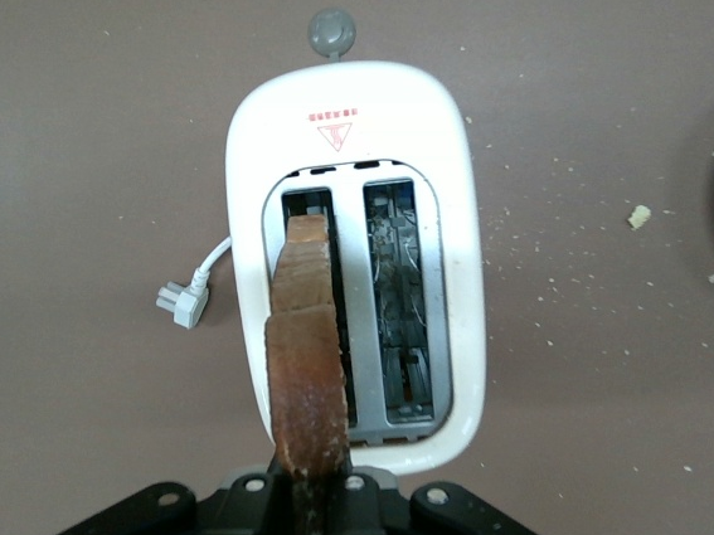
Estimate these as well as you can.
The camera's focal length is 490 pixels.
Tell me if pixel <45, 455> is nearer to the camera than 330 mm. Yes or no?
No
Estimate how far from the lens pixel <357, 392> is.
265 mm
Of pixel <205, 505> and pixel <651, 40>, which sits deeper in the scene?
Pixel <651, 40>
